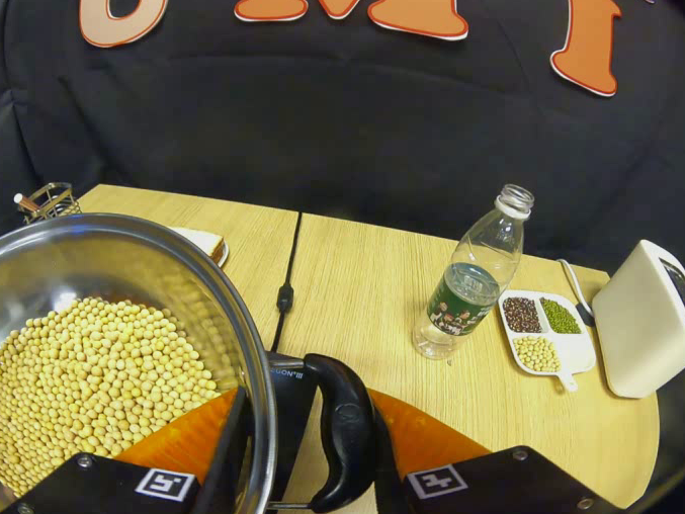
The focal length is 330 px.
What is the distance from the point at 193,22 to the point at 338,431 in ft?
1.72

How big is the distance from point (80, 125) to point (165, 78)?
0.22 meters

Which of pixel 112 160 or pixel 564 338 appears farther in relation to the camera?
pixel 112 160

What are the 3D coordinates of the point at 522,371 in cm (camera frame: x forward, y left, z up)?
(26.6, -18.1, -12.6)

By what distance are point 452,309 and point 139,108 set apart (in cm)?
54.7

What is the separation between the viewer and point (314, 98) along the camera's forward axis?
0.39 m

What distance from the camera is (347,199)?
19.09 inches

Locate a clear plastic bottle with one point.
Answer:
(473,279)

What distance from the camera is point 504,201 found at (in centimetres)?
16.4

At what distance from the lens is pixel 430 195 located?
0.46 metres

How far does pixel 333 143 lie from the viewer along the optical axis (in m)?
0.43

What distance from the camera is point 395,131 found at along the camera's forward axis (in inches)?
15.92

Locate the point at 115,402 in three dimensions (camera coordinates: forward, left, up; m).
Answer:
(0.135, 0.126, -0.098)

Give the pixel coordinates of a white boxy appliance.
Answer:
(649, 320)

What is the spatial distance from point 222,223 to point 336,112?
0.23m

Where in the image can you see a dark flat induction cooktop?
(287, 388)

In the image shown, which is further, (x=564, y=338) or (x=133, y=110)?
(x=133, y=110)

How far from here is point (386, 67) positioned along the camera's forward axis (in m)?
0.34

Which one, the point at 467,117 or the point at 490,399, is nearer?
the point at 490,399

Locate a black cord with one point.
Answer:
[286, 287]

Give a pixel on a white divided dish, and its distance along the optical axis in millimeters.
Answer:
(547, 331), 311 millimeters

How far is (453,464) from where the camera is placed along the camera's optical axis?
0.07 m
